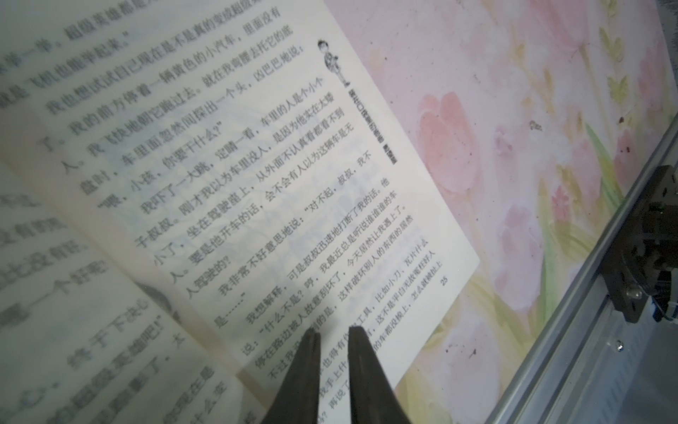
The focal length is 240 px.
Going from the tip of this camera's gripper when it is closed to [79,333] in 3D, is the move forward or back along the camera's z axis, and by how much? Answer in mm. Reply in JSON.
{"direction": "back", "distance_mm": 23}

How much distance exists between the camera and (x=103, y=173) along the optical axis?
0.08 meters

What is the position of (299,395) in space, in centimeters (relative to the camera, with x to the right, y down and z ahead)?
(-1.0, 4.7, 6.3)

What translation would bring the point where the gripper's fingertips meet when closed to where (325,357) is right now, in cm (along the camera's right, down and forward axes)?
(-0.5, 1.3, 1.2)

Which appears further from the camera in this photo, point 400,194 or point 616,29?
point 616,29

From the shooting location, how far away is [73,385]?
2.80 inches

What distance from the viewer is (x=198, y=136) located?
9.0 cm

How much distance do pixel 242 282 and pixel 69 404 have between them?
0.06 metres

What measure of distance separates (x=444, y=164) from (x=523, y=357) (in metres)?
0.15

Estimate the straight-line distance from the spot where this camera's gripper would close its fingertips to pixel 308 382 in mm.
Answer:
29

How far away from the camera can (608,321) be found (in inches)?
8.95

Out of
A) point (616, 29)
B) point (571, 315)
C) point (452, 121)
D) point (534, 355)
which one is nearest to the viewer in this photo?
point (452, 121)

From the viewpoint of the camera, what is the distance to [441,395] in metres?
0.15

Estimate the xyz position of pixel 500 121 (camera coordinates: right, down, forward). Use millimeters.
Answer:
(123, -60, 177)

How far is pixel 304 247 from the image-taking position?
0.10 metres

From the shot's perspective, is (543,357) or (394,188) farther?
(543,357)

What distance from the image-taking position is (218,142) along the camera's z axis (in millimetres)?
93

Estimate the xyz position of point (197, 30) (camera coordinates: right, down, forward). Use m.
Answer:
(-0.053, -0.064, 0.092)

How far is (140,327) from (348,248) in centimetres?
8.1

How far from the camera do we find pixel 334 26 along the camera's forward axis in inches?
4.53

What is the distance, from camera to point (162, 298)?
0.09m

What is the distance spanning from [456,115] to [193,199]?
0.16 metres

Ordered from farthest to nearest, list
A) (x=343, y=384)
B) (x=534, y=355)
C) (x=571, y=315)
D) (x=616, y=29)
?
(x=616, y=29) → (x=571, y=315) → (x=534, y=355) → (x=343, y=384)

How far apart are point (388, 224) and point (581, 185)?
0.23 metres

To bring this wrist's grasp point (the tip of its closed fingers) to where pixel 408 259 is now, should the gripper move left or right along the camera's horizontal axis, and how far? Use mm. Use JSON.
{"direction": "right", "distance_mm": 38}

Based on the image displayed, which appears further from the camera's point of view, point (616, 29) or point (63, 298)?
point (616, 29)

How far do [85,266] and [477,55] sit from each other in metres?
0.23
